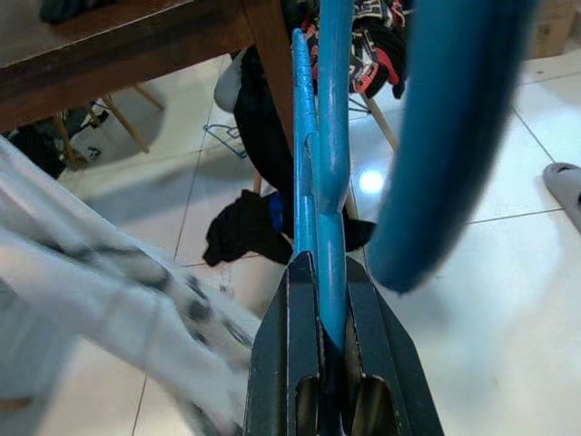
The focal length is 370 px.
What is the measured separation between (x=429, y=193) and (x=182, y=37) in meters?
0.431

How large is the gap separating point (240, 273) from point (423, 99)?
1032 millimetres

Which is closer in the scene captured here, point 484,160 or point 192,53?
point 484,160

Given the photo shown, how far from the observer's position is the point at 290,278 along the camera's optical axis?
85mm

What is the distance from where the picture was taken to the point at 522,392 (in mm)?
699

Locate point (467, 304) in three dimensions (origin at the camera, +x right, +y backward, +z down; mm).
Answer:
(401, -825, 203)

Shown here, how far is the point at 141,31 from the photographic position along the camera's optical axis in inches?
15.97

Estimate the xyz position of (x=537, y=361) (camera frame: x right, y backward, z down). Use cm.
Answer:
(49.3, -72.4, 29.0)

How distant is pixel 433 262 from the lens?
7.7 centimetres

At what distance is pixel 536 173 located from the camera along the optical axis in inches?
38.85

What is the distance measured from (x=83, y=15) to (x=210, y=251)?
75.4 centimetres

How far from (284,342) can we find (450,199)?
0.138ft

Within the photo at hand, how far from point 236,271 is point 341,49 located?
1018 millimetres

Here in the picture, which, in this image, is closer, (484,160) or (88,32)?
(484,160)

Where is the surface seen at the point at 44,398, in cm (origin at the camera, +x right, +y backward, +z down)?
(-65.1, -98.0, 49.0)

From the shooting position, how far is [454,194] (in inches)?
2.74

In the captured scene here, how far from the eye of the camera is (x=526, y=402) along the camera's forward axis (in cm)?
68.8

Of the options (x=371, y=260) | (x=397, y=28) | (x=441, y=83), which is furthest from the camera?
(x=397, y=28)

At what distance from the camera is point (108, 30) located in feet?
1.314

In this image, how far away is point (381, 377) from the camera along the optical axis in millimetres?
65

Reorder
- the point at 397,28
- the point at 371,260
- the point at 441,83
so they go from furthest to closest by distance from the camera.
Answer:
the point at 397,28 > the point at 371,260 > the point at 441,83

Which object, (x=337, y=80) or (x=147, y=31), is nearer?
(x=337, y=80)
